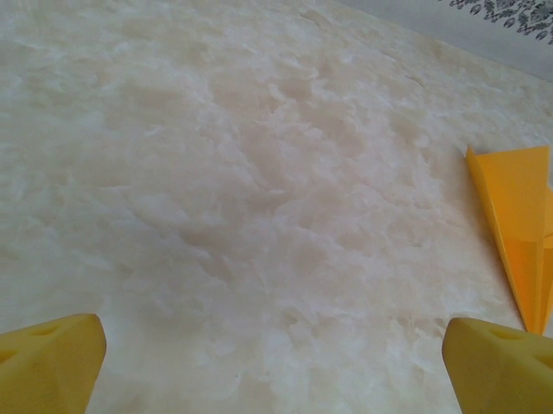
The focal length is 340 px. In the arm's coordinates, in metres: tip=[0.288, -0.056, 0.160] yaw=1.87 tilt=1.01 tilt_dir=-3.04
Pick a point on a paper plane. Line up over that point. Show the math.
Paper plane: pixel (515, 193)
Spot straight below the gripper: (201, 374)
Error right in the image ≈ 0.279 m
Error up in the image ≈ 0.163 m
Image right, in the arm's axes = (cos(yaw), sin(yaw)) = (cos(1.87), sin(1.87)) = (-0.295, 0.956)
Image up, in the arm's axes = (-sin(yaw), cos(yaw)) = (-0.956, -0.295)
Move = error right * image right + error up * image up = 0.279 * (-0.295, 0.956) + 0.163 * (-0.956, -0.295) = (-0.238, 0.219) m
New position = tip + move = (0.288, -0.056) + (-0.238, 0.219) = (0.050, 0.163) m
Distance to move = sqrt((-0.238)^2 + 0.219^2) = 0.323 m
Lined up to begin with (within 0.02 m)? 0.323 >= 0.02, so no
